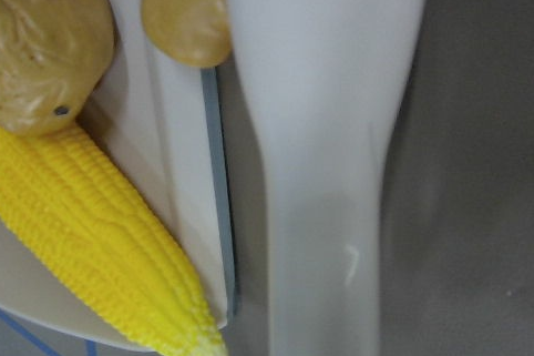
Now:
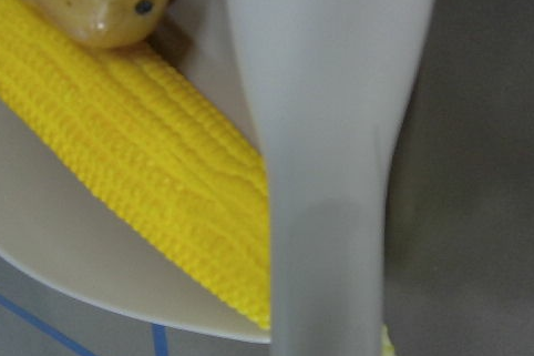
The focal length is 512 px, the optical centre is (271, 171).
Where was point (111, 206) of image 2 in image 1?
[20, 238]
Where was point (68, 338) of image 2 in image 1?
[19, 326]
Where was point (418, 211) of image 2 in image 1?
[258, 252]
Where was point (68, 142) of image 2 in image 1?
out of view
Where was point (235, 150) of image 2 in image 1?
[115, 200]
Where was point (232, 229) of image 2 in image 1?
[104, 263]
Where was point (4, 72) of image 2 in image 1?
out of view
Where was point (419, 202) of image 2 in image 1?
[259, 246]
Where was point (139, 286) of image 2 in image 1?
[45, 299]
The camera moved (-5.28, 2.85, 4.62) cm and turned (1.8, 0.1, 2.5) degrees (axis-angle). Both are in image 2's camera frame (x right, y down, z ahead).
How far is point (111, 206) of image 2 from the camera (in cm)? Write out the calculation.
Match in image 1: (20, 238)
Lens distortion: small
Corrected for the turn = (20, 238) rotated by (-1.8, -0.1, -2.5) degrees = (21, 265)
Shift in x = 21 - 111 = -90 px
Pixels from centre = 21 - 271 = -250 px
Depth = (focal length · move right - pixels from centre · move ahead) / shift = (512 · (-5.28) - (-250) · 4.62) / (-90) = (-2703.36 - (-1155)) / (-90) = -1548.36 / (-90) = 17.2 cm
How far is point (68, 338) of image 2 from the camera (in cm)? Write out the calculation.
Match in image 1: (19, 326)
Lens distortion: small
Corrected for the turn = (19, 326) rotated by (-1.8, -0.1, -2.5) degrees = (23, 355)
Shift in x = 23 - 68 = -45 px
Pixels from centre = 23 - 271 = -248 px
Depth = (focal length · move right - pixels from centre · move ahead) / shift = (512 · (-5.28) - (-248) · 4.62) / (-45) = (-2703.36 - (-1145.76)) / (-45) = -1557.6 / (-45) = 34.6 cm
